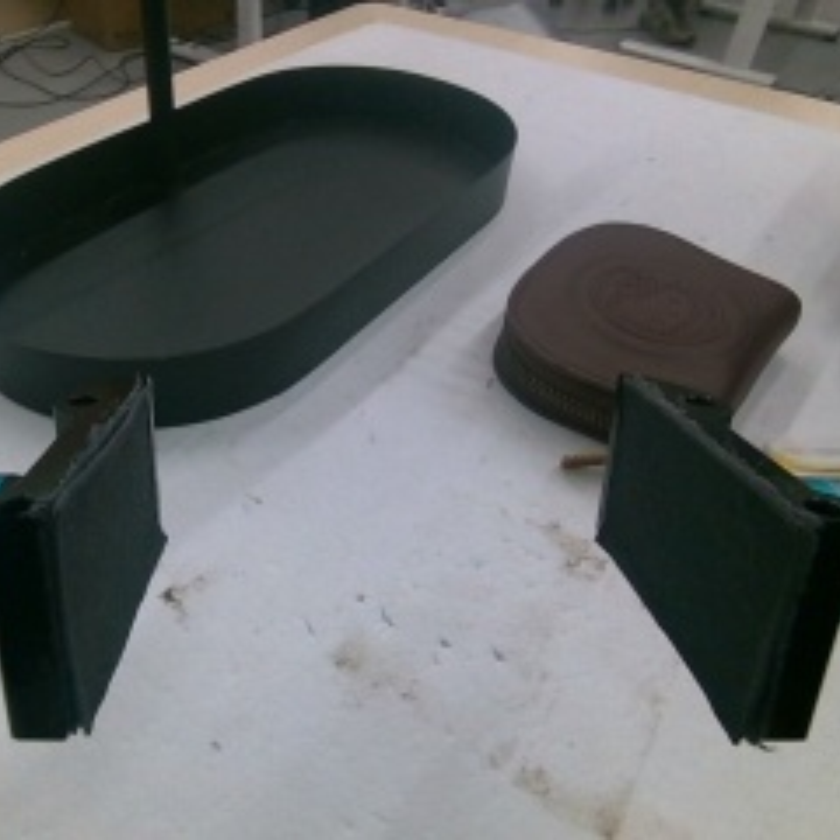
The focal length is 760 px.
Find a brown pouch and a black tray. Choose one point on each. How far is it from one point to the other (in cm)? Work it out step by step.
Brown pouch: at (631, 306), depth ≈ 26.8 cm
Black tray: at (183, 257), depth ≈ 33.0 cm
Difference across the image ≈ 17.2 cm
Depth difference = 33.0 − 26.8 = 6.2 cm
Total distance = √(difference across the image² + depth difference²) = √(17.2² + 6.2²) = 18.3 cm
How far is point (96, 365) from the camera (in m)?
0.233
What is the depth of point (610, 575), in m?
0.213
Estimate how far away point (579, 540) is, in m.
0.222
